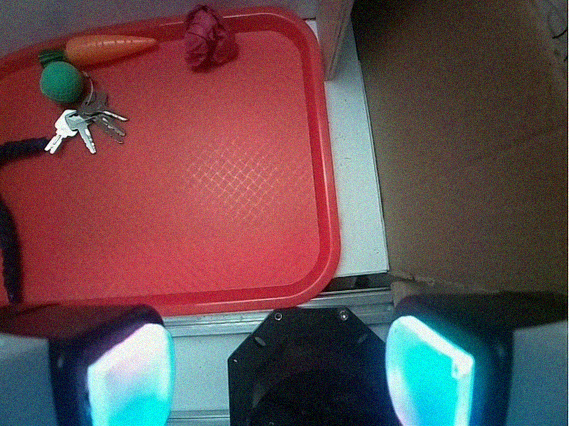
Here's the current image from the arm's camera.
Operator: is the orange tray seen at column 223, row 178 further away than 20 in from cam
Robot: No
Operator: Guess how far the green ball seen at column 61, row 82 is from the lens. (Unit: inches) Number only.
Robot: 11.1
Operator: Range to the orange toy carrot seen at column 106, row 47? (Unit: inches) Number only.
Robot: 11.4
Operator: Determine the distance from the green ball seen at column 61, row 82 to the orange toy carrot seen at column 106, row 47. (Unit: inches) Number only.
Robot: 2.3
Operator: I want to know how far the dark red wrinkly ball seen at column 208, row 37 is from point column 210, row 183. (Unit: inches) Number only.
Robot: 5.5
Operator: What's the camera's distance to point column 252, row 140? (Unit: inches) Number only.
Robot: 11.6
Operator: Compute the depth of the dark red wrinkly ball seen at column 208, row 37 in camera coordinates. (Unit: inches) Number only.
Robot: 10.8
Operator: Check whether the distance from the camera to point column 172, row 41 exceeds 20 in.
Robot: No
